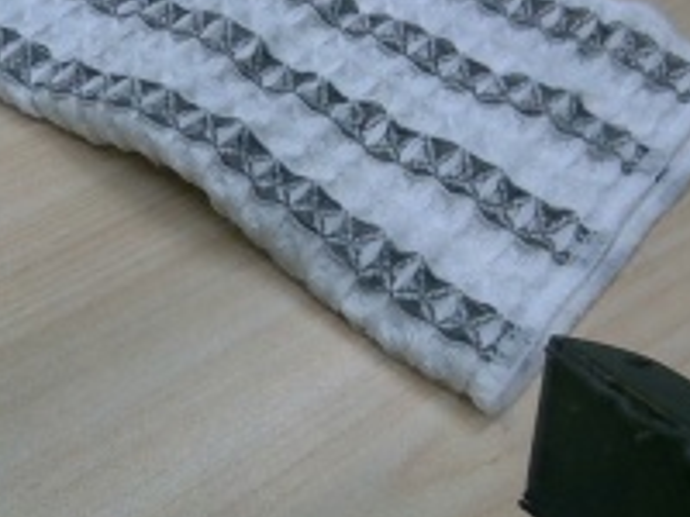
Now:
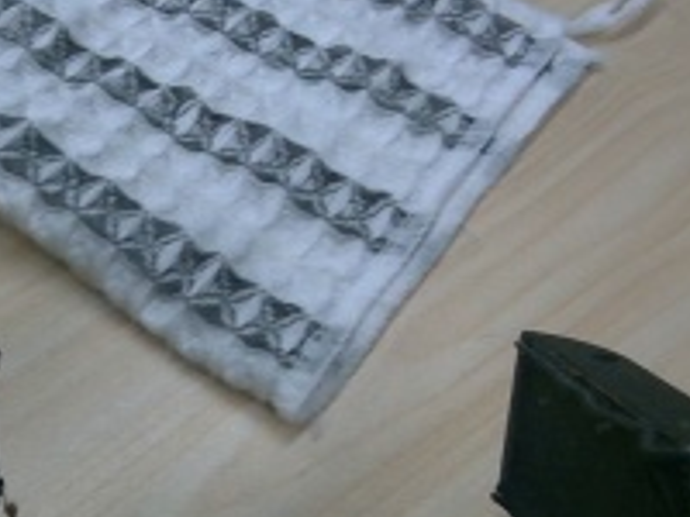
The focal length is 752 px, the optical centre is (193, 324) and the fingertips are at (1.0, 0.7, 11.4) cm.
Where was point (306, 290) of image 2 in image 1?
[497, 293]
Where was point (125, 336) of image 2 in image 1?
[324, 323]
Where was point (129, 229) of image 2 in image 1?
[333, 226]
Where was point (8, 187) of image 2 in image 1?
[225, 180]
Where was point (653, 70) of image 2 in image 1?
out of view
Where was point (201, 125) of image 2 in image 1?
[388, 138]
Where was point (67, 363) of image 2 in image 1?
[270, 343]
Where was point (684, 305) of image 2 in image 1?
out of view
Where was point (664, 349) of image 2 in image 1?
out of view
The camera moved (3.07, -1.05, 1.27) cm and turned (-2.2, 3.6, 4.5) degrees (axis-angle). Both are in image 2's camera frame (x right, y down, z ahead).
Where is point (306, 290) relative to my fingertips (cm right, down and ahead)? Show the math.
In image 1: (497, 293)
Lens distortion: small
Corrected for the turn = (497, 293) rotated by (2.2, -3.6, -4.5) degrees = (440, 244)
Disparity in x = 440 - 306 = 134 px
Pixels from centre = 440 - 193 = 247 px
Depth = (focal length * move right - pixels from centre * move ahead) / disparity = (752 * 3.07 - 247 * 1.27) / 134 = (2308.64 - 313.69) / 134 = 1994.95 / 134 = 14.9 cm
Right of the camera = (x - centre x) * depth / focal length = (306 - 193) * 14.9 / 752 = 2.2 cm
Down from the camera = (y - centre y) * depth / focal length = (290 - 324) * 14.9 / 752 = -0.7 cm
Offset = (right, down, depth) - fingertips = (2.2, -0.7, 14.9) - (1.0, 0.7, 11.4) = (1.2, -1.4, 3.5) cm
Between the fingers? no
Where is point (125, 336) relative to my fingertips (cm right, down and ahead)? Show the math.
In image 1: (324, 323)
Lens distortion: small
Corrected for the turn = (324, 323) rotated by (2.2, -3.6, -4.5) degrees = (274, 286)
Disparity in x = 274 - 125 = 149 px
Pixels from centre = 274 - 193 = 81 px
Depth = (focal length * move right - pixels from centre * move ahead) / disparity = (752 * 3.07 - 81 * 1.27) / 149 = (2308.64 - 102.87) / 149 = 2205.77 / 149 = 14.8 cm
Right of the camera = (x - centre x) * depth / focal length = (125 - 193) * 14.8 / 752 = -1.3 cm
Down from the camera = (y - centre y) * depth / focal length = (336 - 324) * 14.8 / 752 = 0.2 cm
Offset = (right, down, depth) - fingertips = (-1.3, 0.2, 14.8) - (1.0, 0.7, 11.4) = (-2.3, -0.5, 3.4) cm
Between the fingers? no
